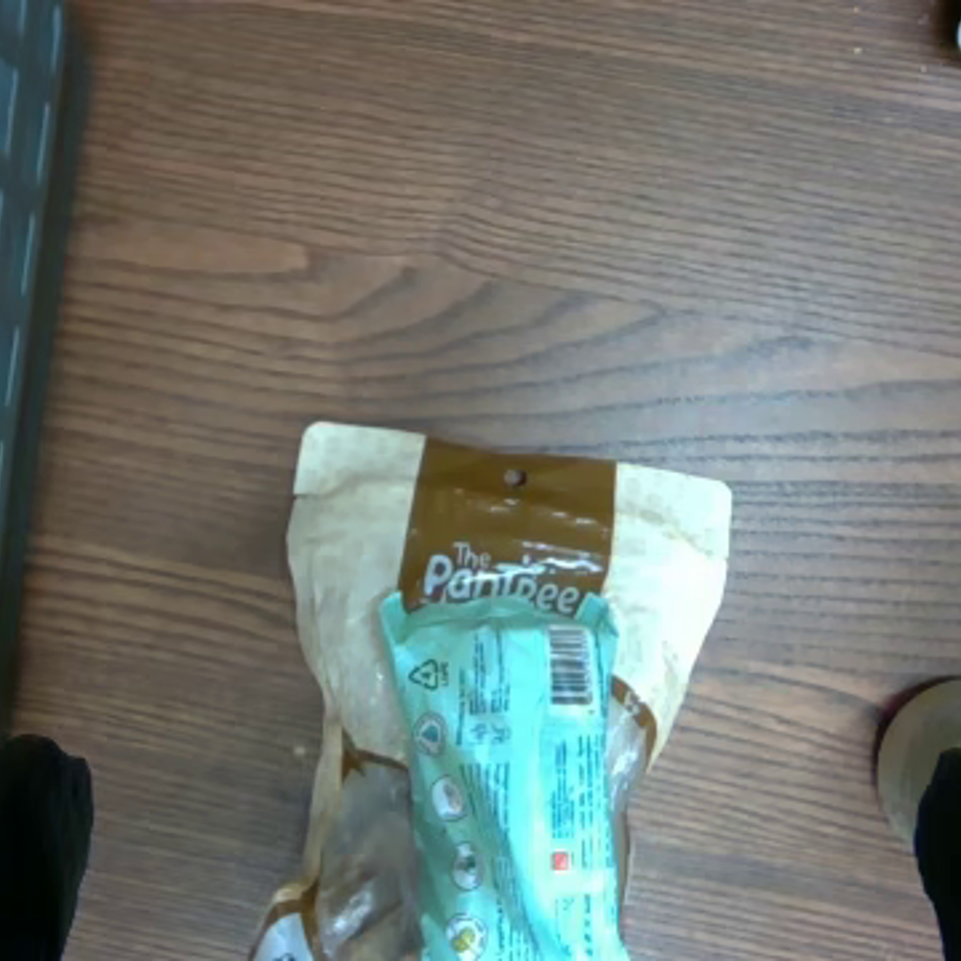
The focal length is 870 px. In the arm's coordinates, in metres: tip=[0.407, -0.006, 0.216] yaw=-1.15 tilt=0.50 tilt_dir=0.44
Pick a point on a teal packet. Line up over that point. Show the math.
Teal packet: at (500, 663)
Going straight down, the gripper lands at: (494, 612)
Offset right in the image: about 0.001 m
Offset up in the image: about -0.015 m
Image right, in the arm's axes = (cos(yaw), sin(yaw)) = (cos(-1.15), sin(-1.15)) = (0.408, -0.913)
Image up, in the arm's axes = (-sin(yaw), cos(yaw)) = (0.913, 0.408)
Move = offset right * image right + offset up * image up = 0.001 * (0.408, -0.913) + (-0.015) * (0.913, 0.408) = (-0.013, -0.007) m
Target = tip + move = (0.407, -0.006) + (-0.013, -0.007) = (0.394, -0.013) m
Distance to move = sqrt((-0.013)^2 + (-0.007)^2) = 0.015 m
Lined up before moving (within 0.02 m)? 0.015 < 0.02, so yes
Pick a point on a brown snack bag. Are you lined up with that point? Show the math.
Brown snack bag: at (447, 521)
Going straight down, the gripper lands at: (494, 612)
Offset right in the image: about -0.017 m
Offset up in the image: about 0.028 m
Image right, in the arm's axes = (cos(yaw), sin(yaw)) = (cos(-1.15), sin(-1.15)) = (0.408, -0.913)
Image up, in the arm's axes = (-sin(yaw), cos(yaw)) = (0.913, 0.408)
Move = offset right * image right + offset up * image up = -0.017 * (0.408, -0.913) + 0.028 * (0.913, 0.408) = (0.019, 0.027) m
Target = tip + move = (0.407, -0.006) + (0.019, 0.027) = (0.426, 0.021) m
Distance to move = sqrt(0.019^2 + 0.027^2) = 0.033 m
Lined up (within 0.02 m)? 0.033 >= 0.02, so no
